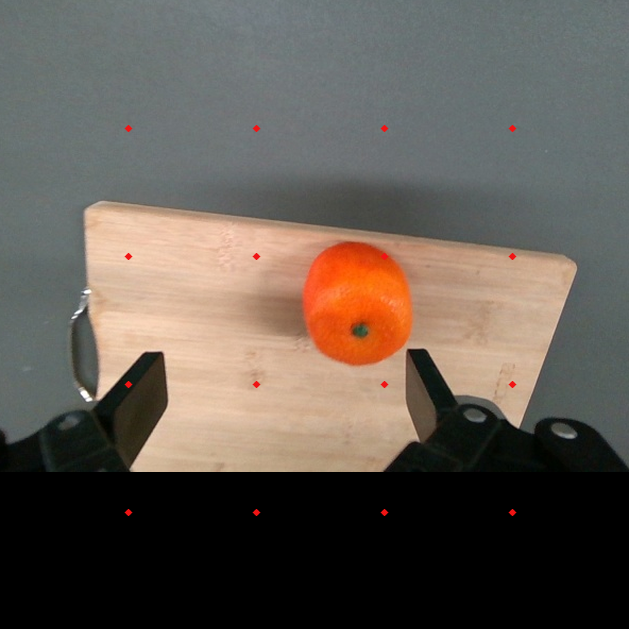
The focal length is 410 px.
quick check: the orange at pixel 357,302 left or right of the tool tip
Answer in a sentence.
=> The orange at pixel 357,302 is positioned to the gripper's right.
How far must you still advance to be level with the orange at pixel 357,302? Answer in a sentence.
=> The forward offset of the orange at pixel 357,302 from the gripper's fingertips along the gripper's axis is 6.0 cm.
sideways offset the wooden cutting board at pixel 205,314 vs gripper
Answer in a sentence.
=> The sideways correction needed to align the end effector with the wooden cutting board at pixel 205,314 is 6.5 cm to the left.
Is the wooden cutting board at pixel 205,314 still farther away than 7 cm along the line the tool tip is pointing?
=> yes
